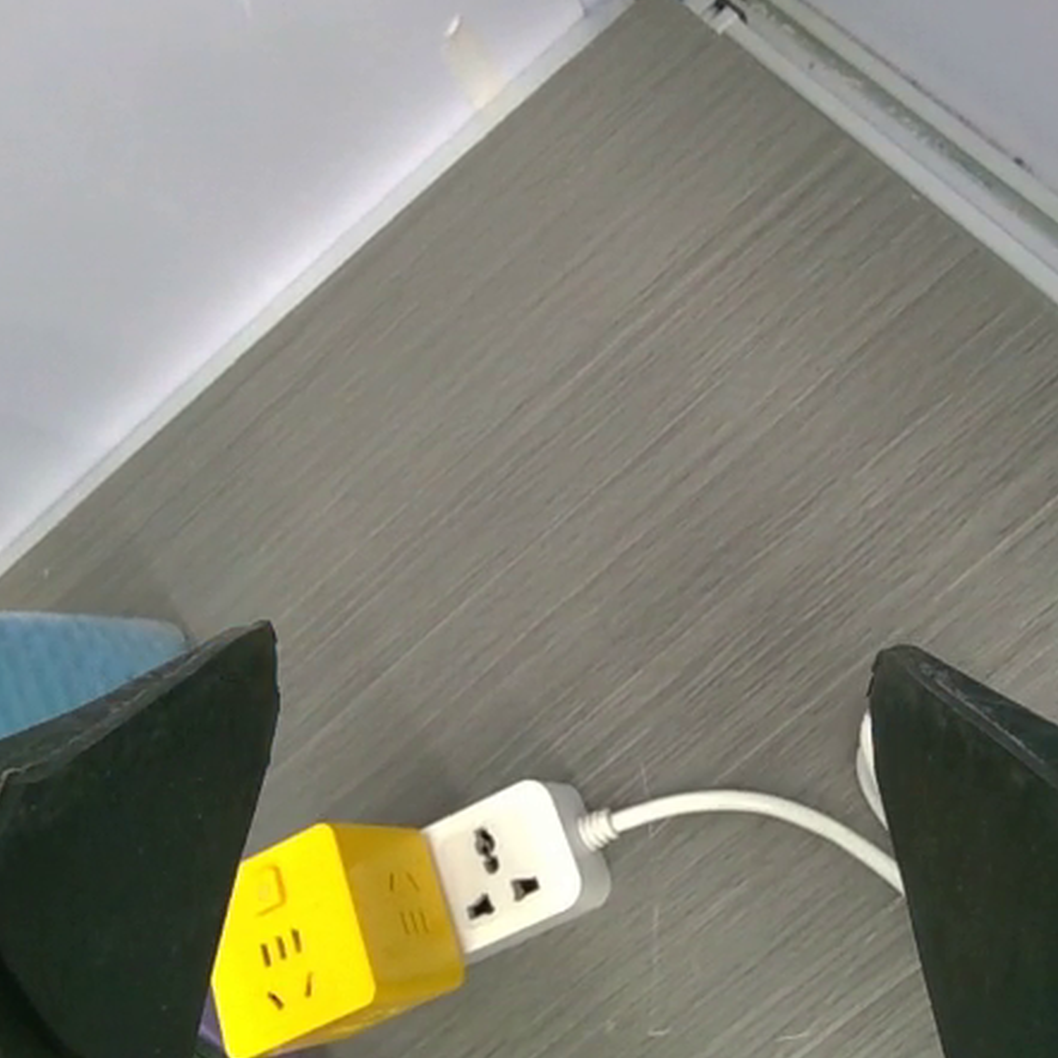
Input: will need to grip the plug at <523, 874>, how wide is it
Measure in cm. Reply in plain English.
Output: The true width of the plug at <523, 874> is 5.6 cm.
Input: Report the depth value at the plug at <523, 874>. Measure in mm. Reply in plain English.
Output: The camera is separated from the plug at <523, 874> by 374 mm.
